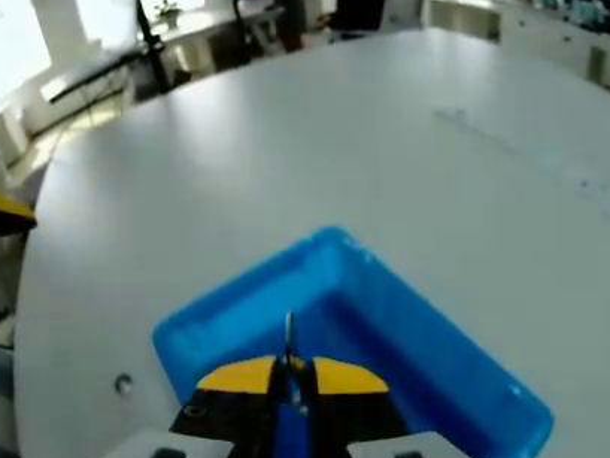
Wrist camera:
(1) Which object lies further away from the lens, the spot at [73, 354] or the spot at [470, 442]?
Solution: That would be the spot at [73, 354].
(2) How far does the camera sit from the spot at [243, 215]?
Solution: Depth: 11.4 inches.
(3) What is the Euclidean distance between the spot at [516, 206] and the spot at [73, 354]?
Solution: It's about 16.2 inches.
